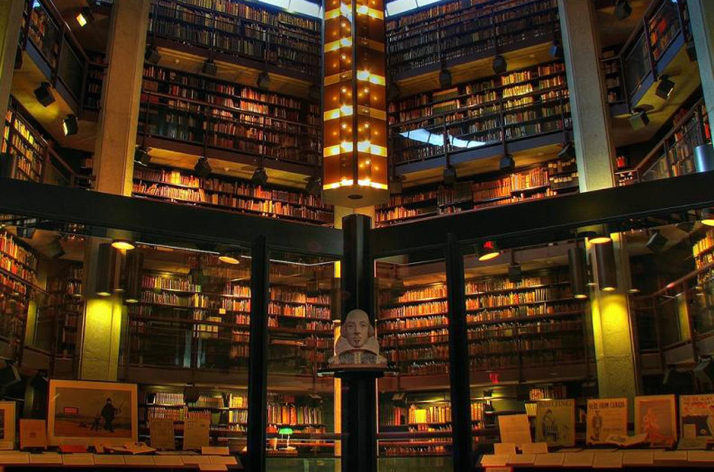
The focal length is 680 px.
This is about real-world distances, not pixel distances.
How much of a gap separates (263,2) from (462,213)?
963cm

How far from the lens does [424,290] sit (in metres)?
4.40

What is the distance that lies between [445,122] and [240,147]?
3.54 meters

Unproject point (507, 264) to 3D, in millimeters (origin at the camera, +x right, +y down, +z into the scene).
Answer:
(970, 184, 4344)

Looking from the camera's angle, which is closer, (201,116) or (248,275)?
(248,275)

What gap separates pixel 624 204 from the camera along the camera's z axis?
3.90 metres

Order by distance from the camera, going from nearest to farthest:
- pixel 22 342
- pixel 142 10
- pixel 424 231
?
pixel 22 342 → pixel 424 231 → pixel 142 10

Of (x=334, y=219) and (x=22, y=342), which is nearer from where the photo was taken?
(x=22, y=342)

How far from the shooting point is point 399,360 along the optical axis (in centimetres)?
432

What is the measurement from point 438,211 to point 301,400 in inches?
316

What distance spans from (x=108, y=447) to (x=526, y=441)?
230 cm

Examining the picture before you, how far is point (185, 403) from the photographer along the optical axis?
153 inches

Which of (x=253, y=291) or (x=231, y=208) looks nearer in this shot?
(x=253, y=291)

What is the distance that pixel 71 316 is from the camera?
12.7 ft

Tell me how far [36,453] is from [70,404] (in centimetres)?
30

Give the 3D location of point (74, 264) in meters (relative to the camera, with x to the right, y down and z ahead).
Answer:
(-1.66, 0.17, 3.97)

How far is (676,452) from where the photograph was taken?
3398 mm

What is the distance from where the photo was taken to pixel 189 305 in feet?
13.6

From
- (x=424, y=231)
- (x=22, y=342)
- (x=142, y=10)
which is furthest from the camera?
(x=142, y=10)

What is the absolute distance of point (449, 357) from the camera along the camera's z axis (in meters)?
4.13

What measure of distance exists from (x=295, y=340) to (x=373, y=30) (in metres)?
3.30

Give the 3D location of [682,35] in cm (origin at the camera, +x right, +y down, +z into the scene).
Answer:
(398, -245, 825)

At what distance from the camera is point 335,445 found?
4152 millimetres
